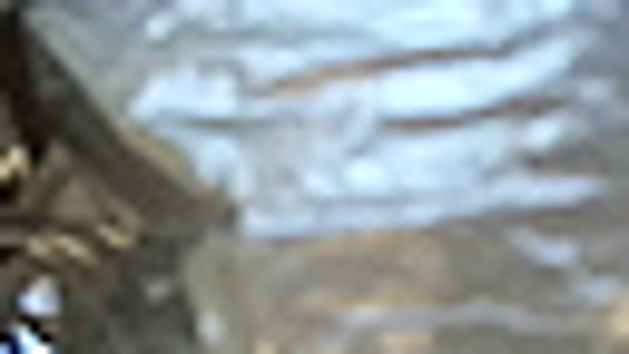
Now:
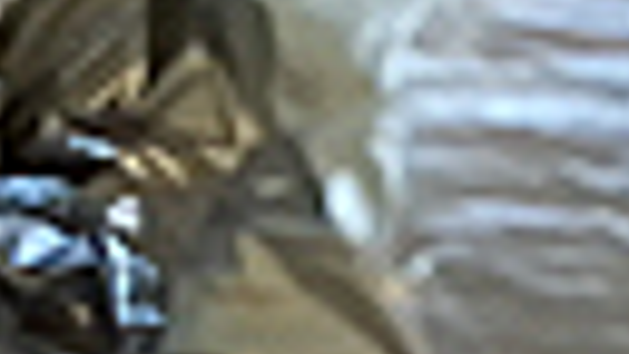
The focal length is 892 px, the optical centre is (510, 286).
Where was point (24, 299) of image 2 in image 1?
out of view
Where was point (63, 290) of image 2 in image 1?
out of view
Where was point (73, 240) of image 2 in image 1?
out of view
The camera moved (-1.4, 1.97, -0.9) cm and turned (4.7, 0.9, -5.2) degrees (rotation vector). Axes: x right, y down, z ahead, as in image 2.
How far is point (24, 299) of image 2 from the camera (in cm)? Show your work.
Same point in image 1: out of view, so can't triangulate
Depth by eye ≈ 14.2 cm
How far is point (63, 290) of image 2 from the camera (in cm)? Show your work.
Same point in image 1: out of view, so can't triangulate
Depth by eye ≈ 14.3 cm
